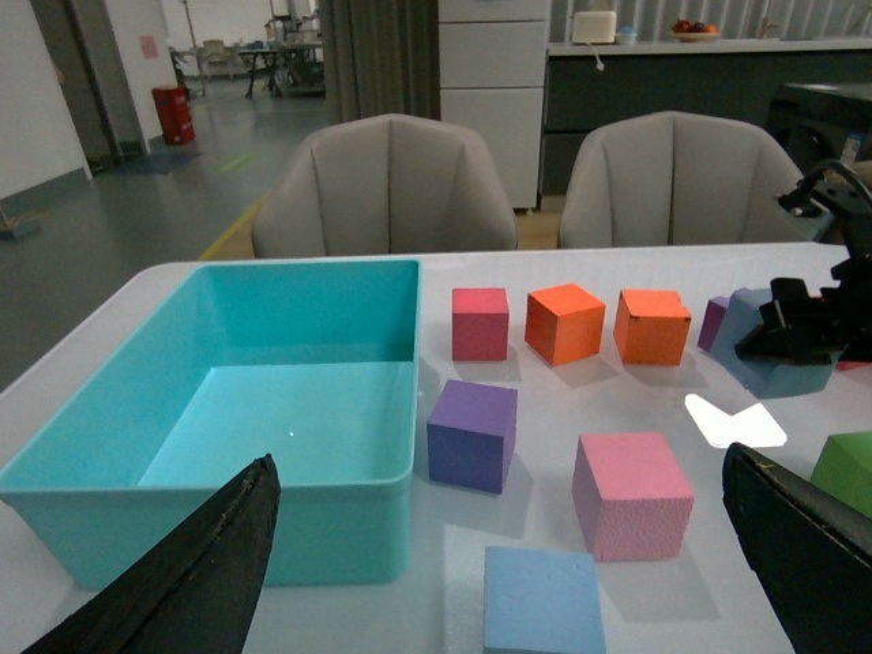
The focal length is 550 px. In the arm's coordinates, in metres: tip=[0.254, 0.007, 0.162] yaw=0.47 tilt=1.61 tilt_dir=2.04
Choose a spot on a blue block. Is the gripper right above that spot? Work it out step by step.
Blue block: pixel (540, 593)
Where the gripper would land: below the image
Error right in the image ≈ 0.050 m
Error up in the image ≈ 0.108 m
Image right, in the arm's axes = (cos(yaw), sin(yaw)) = (cos(0.47), sin(0.47)) = (0.892, 0.453)
Image up, in the arm's axes = (-sin(yaw), cos(yaw)) = (-0.453, 0.892)
Move = error right × image right + error up × image up = 0.050 × (0.892, 0.453) + 0.108 × (-0.453, 0.892) = (-0.004, 0.119) m
New position = tip + move = (0.254, 0.007) + (-0.004, 0.119) = (0.250, 0.126) m
Distance to move = √((-0.004)² + 0.119²) = 0.119 m
Lined up (within 0.02 m)? 0.119 ≥ 0.02, so no
